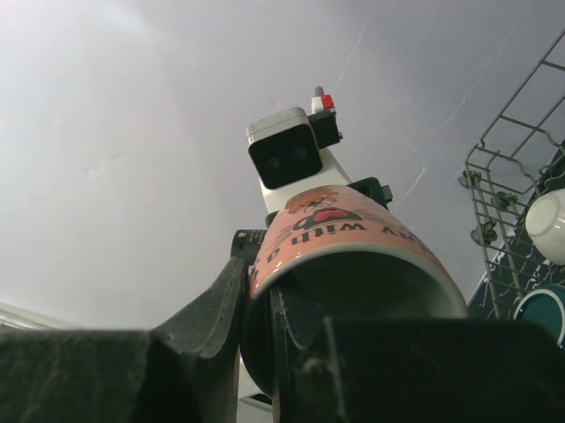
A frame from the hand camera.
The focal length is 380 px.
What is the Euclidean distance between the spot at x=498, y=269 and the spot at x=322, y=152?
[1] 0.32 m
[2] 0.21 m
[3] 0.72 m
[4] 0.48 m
4
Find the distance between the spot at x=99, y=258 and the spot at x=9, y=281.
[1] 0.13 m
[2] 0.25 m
2
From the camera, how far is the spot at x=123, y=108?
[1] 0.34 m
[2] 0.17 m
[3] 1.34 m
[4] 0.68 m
4
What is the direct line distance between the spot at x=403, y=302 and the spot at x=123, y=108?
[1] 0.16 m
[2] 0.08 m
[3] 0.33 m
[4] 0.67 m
4
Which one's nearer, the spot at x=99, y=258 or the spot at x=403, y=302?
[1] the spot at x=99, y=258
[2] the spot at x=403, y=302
2
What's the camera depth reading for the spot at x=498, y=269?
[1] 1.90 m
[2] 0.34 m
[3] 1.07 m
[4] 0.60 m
4
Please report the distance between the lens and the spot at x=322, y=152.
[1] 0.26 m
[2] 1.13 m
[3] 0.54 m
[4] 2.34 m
1
